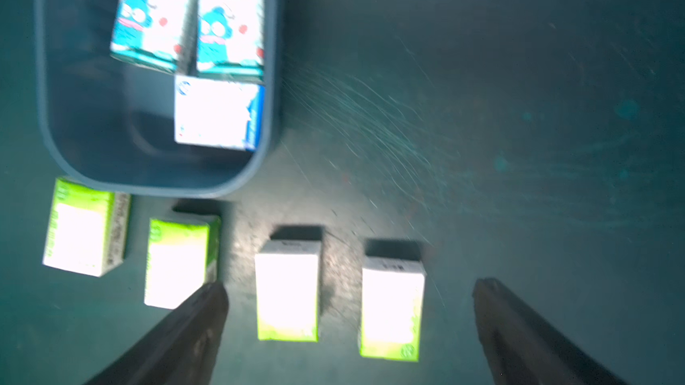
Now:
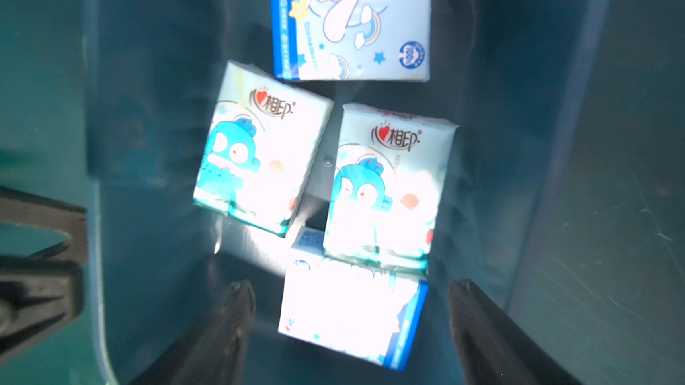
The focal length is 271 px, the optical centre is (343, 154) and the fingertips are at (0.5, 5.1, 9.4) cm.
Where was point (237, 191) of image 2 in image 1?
[140, 40]
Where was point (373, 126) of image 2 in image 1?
out of view
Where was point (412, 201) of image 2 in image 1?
[244, 29]
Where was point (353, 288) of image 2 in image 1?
[217, 96]
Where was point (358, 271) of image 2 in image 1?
[219, 83]
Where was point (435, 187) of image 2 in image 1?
[256, 18]
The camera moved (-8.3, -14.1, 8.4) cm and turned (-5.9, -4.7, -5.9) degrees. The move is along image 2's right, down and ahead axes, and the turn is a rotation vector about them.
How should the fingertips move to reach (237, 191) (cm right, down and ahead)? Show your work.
In image 1: (140, 40)
Lens distortion: small, but non-square pixels can throw off triangulation
Estimated depth ≈ 13.2 cm
Right of the camera = (x − centre x) × depth ÷ focal length = (237 − 343) × 13.2 ÷ 271 = -5.2 cm
Down from the camera = (y − centre y) × depth ÷ focal length = (191 − 154) × 13.2 ÷ 271 = 1.8 cm
From the fingertips = (right, down, depth) − fingertips = (-5.2, 1.8, 13.2) − (0.5, 5.1, 9.4) = (-5.7, -3.3, 3.8) cm
Between the fingers? no
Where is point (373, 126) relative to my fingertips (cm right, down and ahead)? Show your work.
In image 1: out of view, so can't triangulate
Estimated depth ≈ 12.3 cm
Right of the camera = (x − centre x) × depth ÷ focal length = (373 − 343) × 12.3 ÷ 271 = 1.4 cm
Down from the camera = (y − centre y) × depth ÷ focal length = (126 − 154) × 12.3 ÷ 271 = -1.3 cm
From the fingertips = (right, down, depth) − fingertips = (1.4, -1.3, 12.3) − (0.5, 5.1, 9.4) = (0.9, -6.4, 2.9) cm
Between the fingers? no
